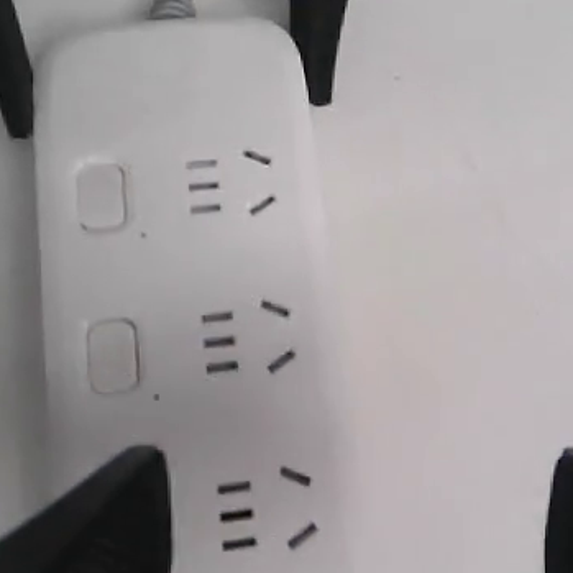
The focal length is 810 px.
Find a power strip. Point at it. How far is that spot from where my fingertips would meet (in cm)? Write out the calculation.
Where the fingertips would meet: at (358, 549), depth: about 12.0 cm
Power strip: at (187, 334), depth: about 19.6 cm
Ahead = object depth - fingertip depth = 19.6 - 12.0 = 7.6 cm
Right of the fingertips: about -4.0 cm
Down from the fingertips: about -3.1 cm
Total distance = sqrt(ahead^2 + right^2 + down^2) = sqrt(7.6^2 + (-4.0)^2 + (-3.1)^2) = 9.1 cm
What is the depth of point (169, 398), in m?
0.19
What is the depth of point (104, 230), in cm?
20.2
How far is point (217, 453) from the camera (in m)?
0.19
